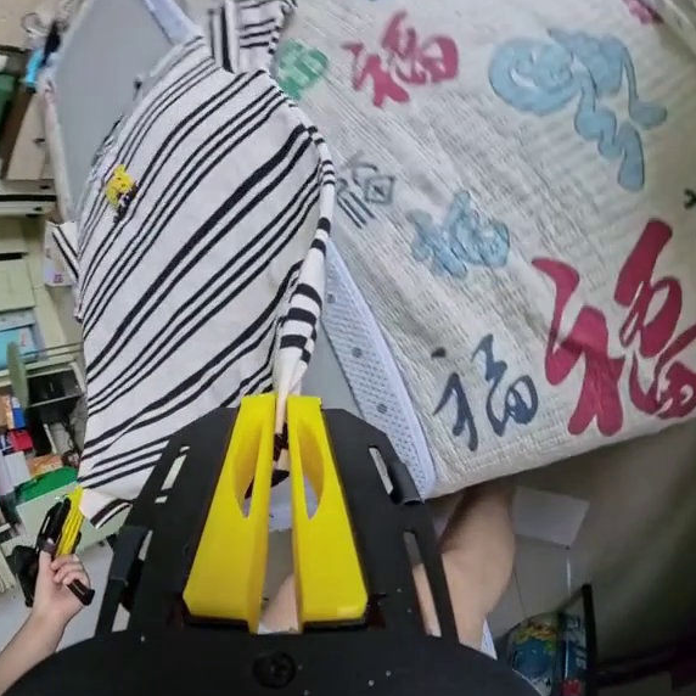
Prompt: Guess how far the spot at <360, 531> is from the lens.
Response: Around 6.8 cm

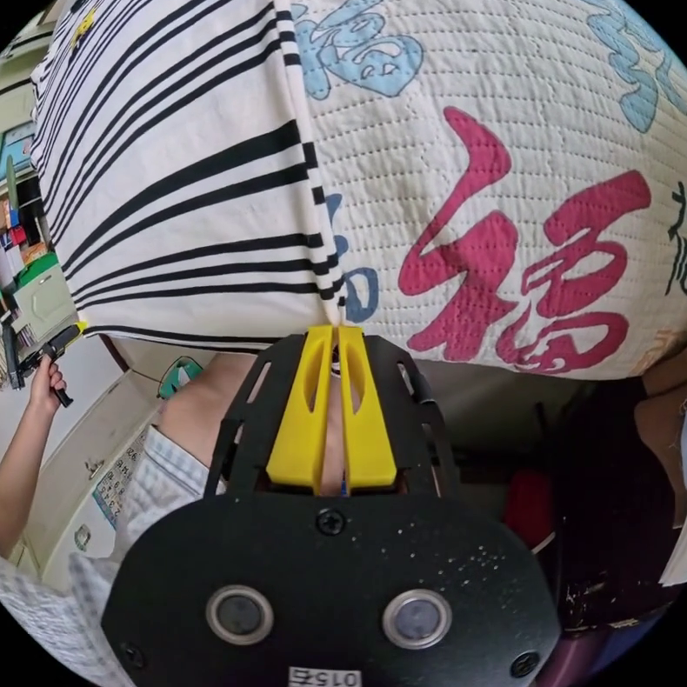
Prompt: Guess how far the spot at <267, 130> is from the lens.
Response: Around 9.7 cm

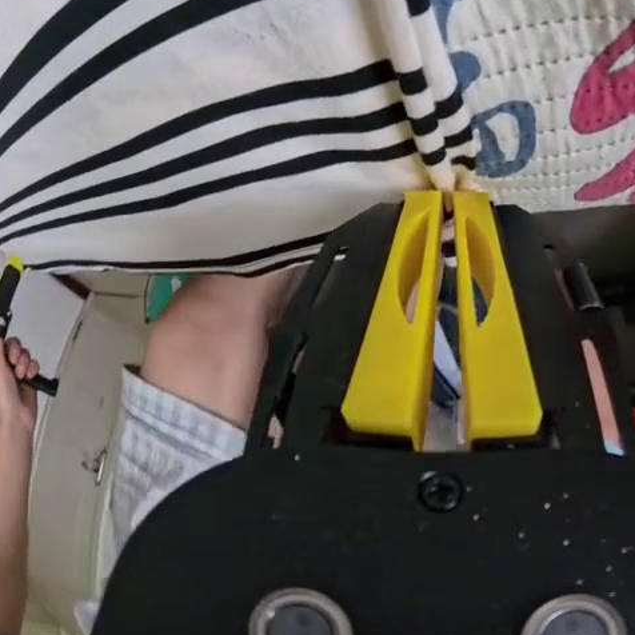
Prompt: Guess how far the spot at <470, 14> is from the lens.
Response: Around 7.0 cm

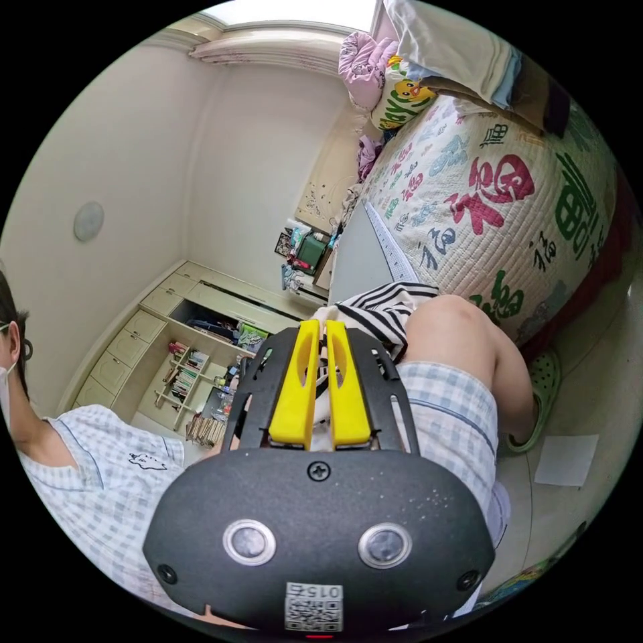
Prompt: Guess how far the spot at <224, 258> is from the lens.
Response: Around 280.8 cm

